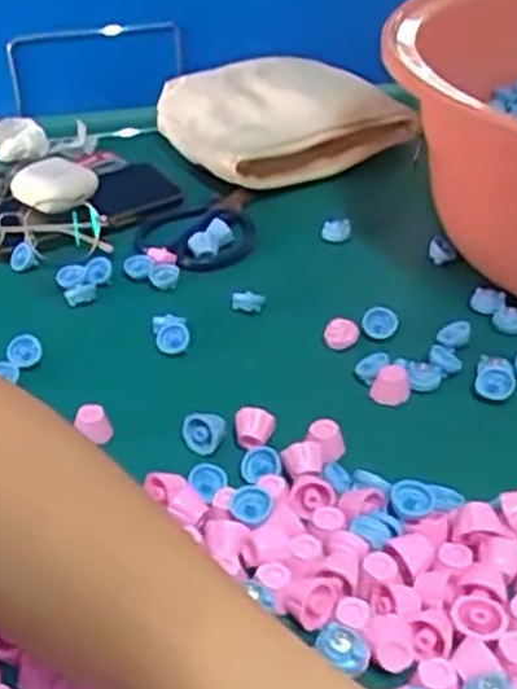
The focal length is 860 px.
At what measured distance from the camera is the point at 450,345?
492mm

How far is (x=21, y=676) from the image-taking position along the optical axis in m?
0.316

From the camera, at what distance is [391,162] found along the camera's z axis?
678 millimetres

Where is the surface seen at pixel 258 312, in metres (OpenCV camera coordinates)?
(0.000, -0.019, 0.519)

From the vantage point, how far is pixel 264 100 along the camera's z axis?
2.219 ft

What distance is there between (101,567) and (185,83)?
0.526 metres

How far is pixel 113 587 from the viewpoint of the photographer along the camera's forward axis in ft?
0.789

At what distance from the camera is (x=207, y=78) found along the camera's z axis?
70.4cm

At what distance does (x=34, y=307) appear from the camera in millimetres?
554

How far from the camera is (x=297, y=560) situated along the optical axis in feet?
1.162

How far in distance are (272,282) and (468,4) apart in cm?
24.7

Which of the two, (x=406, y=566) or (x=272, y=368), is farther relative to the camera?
(x=272, y=368)

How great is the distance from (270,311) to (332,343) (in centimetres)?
4.6

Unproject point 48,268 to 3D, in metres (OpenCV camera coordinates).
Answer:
(-0.140, -0.050, 0.572)

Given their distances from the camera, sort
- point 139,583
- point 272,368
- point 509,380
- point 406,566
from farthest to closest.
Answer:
point 272,368 > point 509,380 > point 406,566 > point 139,583

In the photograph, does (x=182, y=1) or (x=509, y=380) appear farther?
(x=182, y=1)

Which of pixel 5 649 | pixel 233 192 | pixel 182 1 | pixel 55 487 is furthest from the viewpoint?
pixel 182 1

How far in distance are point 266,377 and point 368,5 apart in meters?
0.362

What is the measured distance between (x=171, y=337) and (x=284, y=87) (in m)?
0.279

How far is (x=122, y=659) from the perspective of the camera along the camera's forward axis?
0.229 meters

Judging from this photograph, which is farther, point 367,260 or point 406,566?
point 367,260

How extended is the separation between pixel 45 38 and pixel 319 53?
232 millimetres

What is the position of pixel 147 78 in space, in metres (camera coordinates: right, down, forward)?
(-0.099, -0.235, 0.771)
